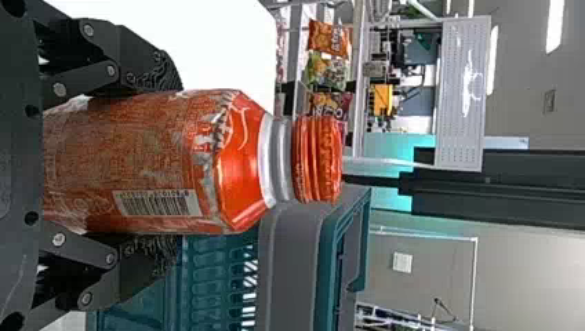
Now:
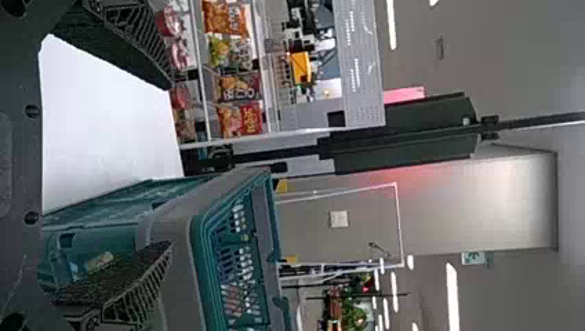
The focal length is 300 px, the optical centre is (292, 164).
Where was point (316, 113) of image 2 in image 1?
[399, 146]
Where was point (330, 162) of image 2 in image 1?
[408, 199]
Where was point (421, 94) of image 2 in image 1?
[524, 145]
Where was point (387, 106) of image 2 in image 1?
[486, 152]
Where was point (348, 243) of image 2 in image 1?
[407, 292]
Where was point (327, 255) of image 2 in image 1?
[380, 300]
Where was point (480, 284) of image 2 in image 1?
out of view
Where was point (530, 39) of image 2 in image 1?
out of view
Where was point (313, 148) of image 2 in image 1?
[394, 181]
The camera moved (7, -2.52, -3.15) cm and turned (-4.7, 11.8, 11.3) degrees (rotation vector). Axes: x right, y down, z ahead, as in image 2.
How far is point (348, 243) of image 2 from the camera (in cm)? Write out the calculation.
Same point in image 1: (407, 292)
Lens distortion: small
With the camera's turn undone = (407, 292) rotated by (4.7, -11.8, -11.3) degrees = (357, 240)
Parallax in x = 357 − 348 = 9 px, too small to triangulate
Depth ≈ 231.3 cm
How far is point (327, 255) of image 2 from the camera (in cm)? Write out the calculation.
Same point in image 1: (380, 300)
Lens distortion: small
With the camera's turn undone = (380, 300) rotated by (4.7, -11.8, -11.3) degrees = (335, 254)
Parallax in x = 335 − 327 = 8 px, too small to triangulate
Depth ≈ 234.6 cm
